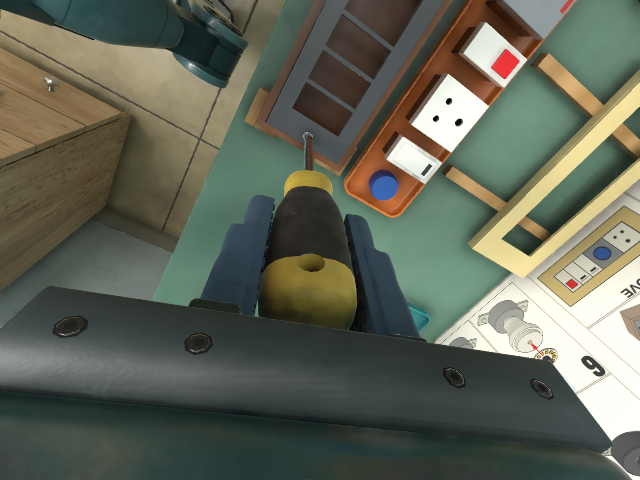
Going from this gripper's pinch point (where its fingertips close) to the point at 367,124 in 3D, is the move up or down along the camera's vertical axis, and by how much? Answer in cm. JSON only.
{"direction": "up", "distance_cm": 9.2}

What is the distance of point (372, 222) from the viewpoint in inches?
14.86

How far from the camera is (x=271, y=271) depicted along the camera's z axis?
98 mm

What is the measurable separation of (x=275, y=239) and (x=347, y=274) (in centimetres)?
3.0

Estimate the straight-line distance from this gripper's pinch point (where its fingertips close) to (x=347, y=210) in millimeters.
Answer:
220

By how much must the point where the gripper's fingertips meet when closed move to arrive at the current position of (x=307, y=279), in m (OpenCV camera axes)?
(0.003, 0.019, -0.059)

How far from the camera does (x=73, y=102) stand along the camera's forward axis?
0.867 m

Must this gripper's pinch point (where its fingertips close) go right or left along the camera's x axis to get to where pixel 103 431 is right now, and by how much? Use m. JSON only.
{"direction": "left", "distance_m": 0.022}

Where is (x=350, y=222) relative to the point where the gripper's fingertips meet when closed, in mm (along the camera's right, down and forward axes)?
(20, 0, -10)

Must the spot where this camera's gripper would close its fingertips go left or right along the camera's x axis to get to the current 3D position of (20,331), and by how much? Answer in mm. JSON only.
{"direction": "left", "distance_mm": 41}

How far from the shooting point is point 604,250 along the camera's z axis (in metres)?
0.357

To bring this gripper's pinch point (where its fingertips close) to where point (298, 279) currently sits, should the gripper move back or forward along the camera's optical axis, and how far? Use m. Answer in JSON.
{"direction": "back", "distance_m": 0.060}

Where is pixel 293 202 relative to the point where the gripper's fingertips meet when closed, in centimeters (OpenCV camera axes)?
(-0.5, -0.8, -1.9)

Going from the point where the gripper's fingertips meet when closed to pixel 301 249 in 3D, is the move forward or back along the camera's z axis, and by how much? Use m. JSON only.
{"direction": "back", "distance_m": 0.048}

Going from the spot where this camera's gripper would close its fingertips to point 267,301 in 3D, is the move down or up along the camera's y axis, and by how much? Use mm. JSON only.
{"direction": "down", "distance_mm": 26}

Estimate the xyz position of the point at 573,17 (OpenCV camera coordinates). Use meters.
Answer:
(0.220, -0.193, 0.277)

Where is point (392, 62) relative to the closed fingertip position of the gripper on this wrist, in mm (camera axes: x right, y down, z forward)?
(63, -130, 95)

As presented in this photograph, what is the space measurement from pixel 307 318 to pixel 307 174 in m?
0.092

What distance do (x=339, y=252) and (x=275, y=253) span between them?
2.1 cm

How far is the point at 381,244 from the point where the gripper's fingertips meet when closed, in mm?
256
